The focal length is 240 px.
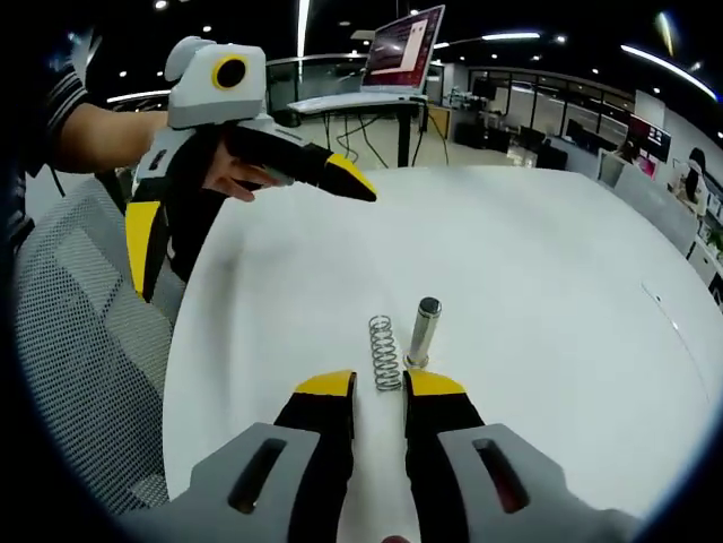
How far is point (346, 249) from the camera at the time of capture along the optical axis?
0.24m

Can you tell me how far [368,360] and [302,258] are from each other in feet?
0.42

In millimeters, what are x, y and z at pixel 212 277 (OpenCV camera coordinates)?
(-166, 10, 213)

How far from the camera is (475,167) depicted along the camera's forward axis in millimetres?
493

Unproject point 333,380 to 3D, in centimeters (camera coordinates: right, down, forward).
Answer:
(-1.6, 4.9, 9.5)

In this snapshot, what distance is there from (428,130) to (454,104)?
839 millimetres

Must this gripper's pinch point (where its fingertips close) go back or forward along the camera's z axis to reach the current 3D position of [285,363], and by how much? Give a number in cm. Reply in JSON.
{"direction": "forward", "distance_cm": 2.1}

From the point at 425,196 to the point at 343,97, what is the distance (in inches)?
12.84

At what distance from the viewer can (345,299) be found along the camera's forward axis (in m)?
0.19

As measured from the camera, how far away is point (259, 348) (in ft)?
0.50

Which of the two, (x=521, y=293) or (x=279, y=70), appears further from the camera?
(x=279, y=70)

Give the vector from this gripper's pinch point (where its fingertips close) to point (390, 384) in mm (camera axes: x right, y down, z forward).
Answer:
(8, 8, 7)

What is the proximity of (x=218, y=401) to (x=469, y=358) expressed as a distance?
174 millimetres

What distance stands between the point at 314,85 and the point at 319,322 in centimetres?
536.6

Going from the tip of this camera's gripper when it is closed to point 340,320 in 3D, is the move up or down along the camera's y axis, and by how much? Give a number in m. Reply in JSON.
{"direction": "up", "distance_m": 0.022}

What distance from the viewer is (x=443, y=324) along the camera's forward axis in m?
0.17

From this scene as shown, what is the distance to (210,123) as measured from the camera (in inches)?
4.96

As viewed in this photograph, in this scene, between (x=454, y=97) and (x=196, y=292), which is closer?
(x=196, y=292)

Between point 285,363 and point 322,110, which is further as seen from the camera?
point 322,110

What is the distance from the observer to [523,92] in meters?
3.07

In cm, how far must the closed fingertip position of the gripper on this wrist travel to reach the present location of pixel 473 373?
6.6

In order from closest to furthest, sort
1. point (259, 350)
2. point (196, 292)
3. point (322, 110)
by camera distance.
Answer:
point (259, 350) < point (196, 292) < point (322, 110)

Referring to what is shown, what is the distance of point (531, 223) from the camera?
0.29m

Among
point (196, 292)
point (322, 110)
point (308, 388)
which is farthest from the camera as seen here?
point (322, 110)

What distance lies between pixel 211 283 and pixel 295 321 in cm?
11.3

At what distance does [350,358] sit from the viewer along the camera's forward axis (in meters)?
0.15

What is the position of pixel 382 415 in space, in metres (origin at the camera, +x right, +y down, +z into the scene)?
(0.007, 0.086, 0.120)
